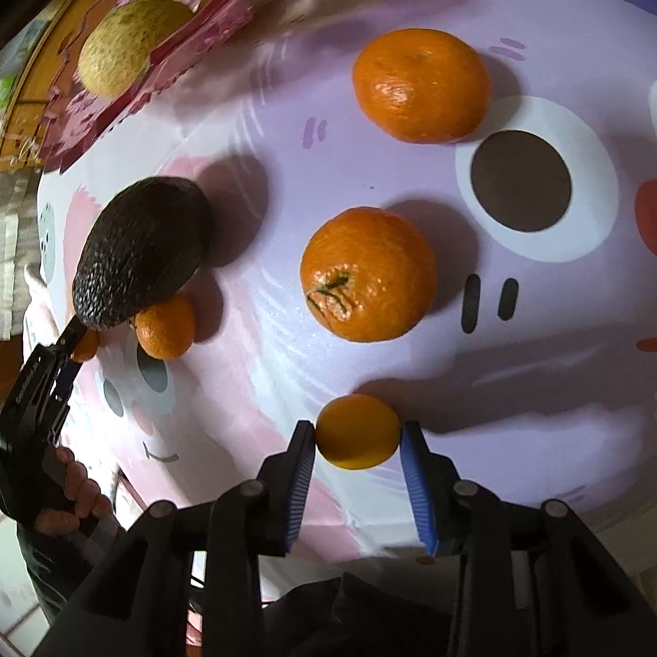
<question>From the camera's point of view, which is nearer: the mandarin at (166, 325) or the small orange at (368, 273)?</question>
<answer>small orange</answer>
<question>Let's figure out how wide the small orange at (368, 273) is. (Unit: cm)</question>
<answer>4</answer>
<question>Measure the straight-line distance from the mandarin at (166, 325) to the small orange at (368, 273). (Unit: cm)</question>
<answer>11</answer>
